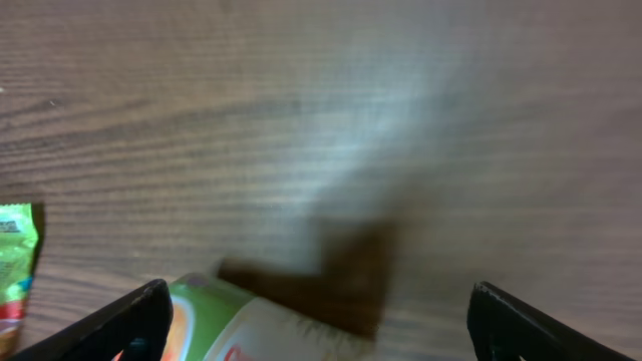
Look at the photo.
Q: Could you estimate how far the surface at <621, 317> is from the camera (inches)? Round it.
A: Depth: 7 in.
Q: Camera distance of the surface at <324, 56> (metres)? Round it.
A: Roughly 0.19 m.
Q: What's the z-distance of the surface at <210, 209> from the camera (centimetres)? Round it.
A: I'd say 21 cm.
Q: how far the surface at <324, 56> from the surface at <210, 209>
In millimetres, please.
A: About 118 mm.
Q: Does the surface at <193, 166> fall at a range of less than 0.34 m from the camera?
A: Yep.
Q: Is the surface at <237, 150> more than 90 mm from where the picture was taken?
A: Yep.
